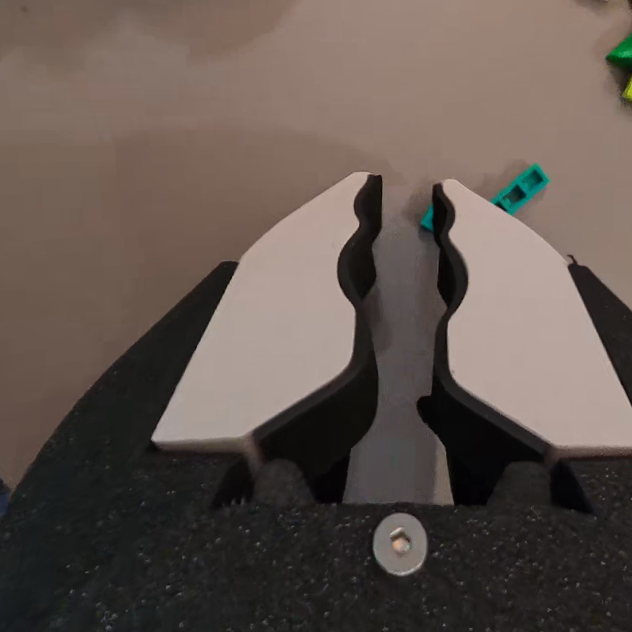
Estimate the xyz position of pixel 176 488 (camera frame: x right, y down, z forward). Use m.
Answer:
(-0.016, 0.019, 0.067)

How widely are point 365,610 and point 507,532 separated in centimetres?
1.6

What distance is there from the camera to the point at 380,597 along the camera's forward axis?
52 mm

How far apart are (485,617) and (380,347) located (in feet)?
0.359

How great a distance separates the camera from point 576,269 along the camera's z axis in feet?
0.278

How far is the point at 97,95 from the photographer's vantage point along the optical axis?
0.149 meters

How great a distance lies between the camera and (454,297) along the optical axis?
0.300 ft

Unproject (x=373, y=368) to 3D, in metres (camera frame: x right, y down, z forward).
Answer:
(0.012, 0.009, 0.090)

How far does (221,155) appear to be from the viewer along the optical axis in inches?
5.89

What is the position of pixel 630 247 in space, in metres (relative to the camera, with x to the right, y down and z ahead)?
(0.108, -0.023, 0.143)

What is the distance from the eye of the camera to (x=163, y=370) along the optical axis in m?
0.081

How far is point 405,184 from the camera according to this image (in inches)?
5.75

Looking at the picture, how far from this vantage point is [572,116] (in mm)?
136

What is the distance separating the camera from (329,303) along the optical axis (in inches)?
3.40
